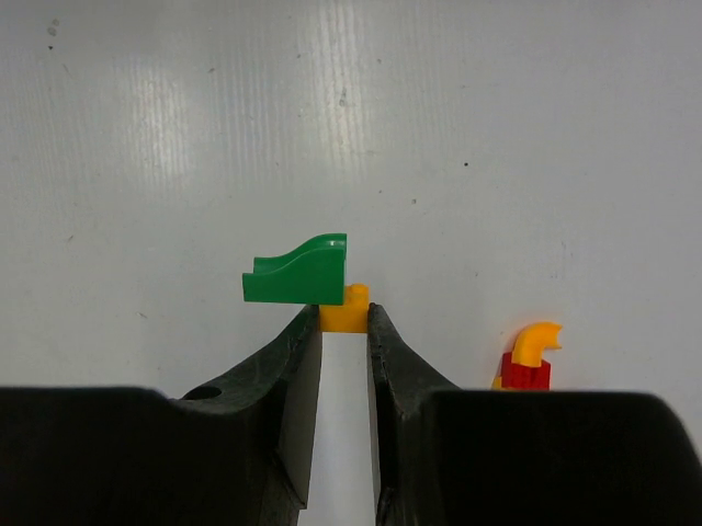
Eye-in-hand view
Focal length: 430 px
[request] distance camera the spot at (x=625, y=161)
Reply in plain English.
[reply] Roughly 29.3 centimetres from the viewpoint.
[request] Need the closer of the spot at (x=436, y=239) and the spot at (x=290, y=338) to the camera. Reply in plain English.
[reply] It looks like the spot at (x=290, y=338) is nearer.
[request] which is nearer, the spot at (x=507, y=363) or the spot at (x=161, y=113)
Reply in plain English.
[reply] The nearer one is the spot at (x=161, y=113).
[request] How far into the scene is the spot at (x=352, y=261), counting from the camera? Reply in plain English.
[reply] About 27.1 centimetres.
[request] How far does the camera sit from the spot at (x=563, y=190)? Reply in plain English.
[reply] That's 28.8 centimetres.
